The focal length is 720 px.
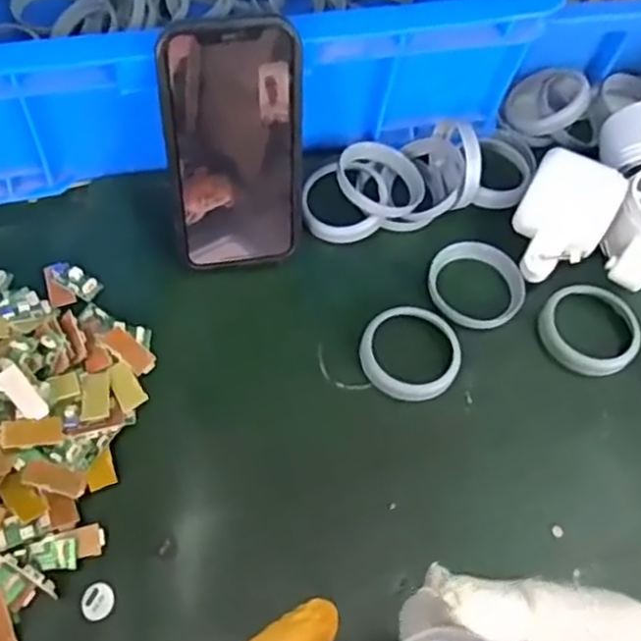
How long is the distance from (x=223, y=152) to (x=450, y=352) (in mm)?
179

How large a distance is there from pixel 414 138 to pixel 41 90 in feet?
0.82

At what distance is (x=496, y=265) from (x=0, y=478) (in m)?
0.32

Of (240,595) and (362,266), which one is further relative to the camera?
(362,266)

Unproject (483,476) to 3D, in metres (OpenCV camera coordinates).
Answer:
(0.090, 0.087, 0.412)

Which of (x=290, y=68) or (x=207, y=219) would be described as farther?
(x=207, y=219)

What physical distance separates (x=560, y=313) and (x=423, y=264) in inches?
3.55

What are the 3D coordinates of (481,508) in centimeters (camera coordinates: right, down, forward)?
(8.7, 10.2, 40.1)

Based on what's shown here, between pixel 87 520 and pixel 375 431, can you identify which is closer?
pixel 87 520

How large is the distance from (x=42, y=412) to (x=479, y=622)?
24.9 centimetres

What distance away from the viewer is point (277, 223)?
0.45 metres

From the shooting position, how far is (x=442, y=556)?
15.06 inches

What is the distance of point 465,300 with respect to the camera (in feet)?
1.50

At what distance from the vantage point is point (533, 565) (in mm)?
386

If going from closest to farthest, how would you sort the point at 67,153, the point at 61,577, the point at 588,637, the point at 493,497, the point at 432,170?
the point at 588,637 → the point at 61,577 → the point at 493,497 → the point at 67,153 → the point at 432,170

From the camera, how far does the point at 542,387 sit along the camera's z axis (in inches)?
17.29

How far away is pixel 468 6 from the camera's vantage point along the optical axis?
42.4 centimetres

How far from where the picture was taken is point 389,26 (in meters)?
0.41

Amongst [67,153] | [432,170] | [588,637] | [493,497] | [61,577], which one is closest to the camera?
[588,637]

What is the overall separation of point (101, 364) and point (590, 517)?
0.29m

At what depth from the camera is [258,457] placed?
394 millimetres

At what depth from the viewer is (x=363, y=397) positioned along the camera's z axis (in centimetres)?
42.5

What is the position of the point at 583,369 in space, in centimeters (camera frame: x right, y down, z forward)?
(15.7, 2.9, 44.5)
